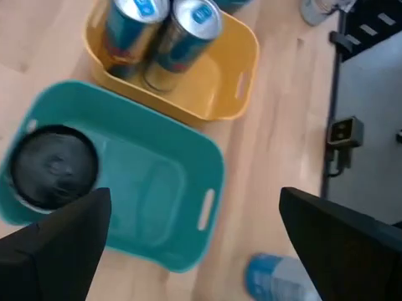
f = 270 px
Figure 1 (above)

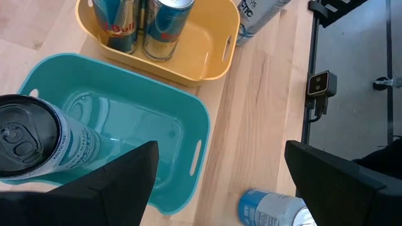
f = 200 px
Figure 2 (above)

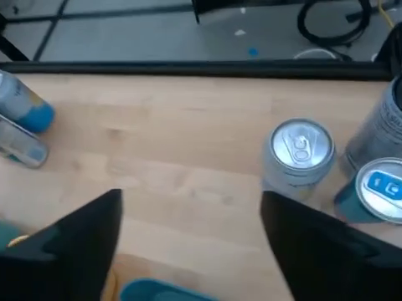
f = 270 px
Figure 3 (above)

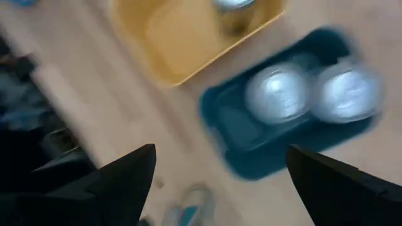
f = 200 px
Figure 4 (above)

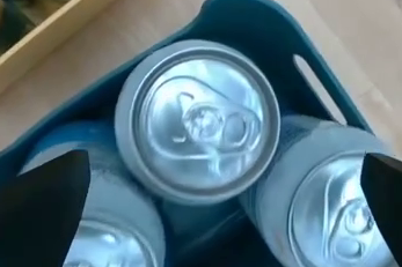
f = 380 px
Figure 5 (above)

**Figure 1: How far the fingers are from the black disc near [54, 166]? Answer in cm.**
10.0 cm.

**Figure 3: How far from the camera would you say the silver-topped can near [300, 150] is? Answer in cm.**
25.0 cm.

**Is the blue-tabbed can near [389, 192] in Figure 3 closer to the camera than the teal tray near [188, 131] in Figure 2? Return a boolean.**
True

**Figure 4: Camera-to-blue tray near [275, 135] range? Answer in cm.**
33.7 cm.

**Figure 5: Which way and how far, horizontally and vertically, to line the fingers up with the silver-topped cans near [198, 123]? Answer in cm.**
Left 0.7 cm, up 0.0 cm.

